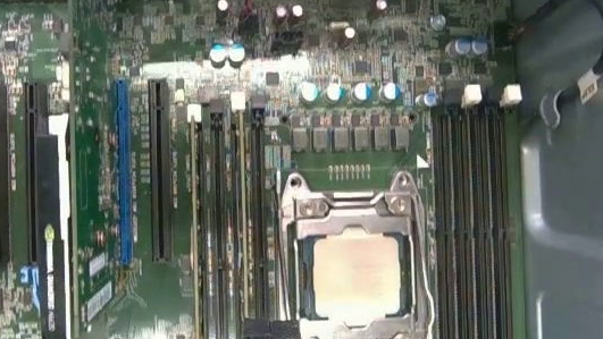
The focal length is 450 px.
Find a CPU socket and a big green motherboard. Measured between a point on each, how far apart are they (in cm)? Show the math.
CPU socket: at (360, 302), depth ≈ 22.3 cm
Big green motherboard: at (181, 169), depth ≈ 22.8 cm
Difference in the image plane ≈ 11.1 cm
Depth difference = 22.8 - 22.3 = 0.5 cm
Total distance = √(difference in the image plane² + depth difference²) = √(11.1² + 0.5²) = 11.1 cm
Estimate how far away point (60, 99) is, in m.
0.226
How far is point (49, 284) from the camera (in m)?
0.157
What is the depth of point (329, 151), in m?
0.230
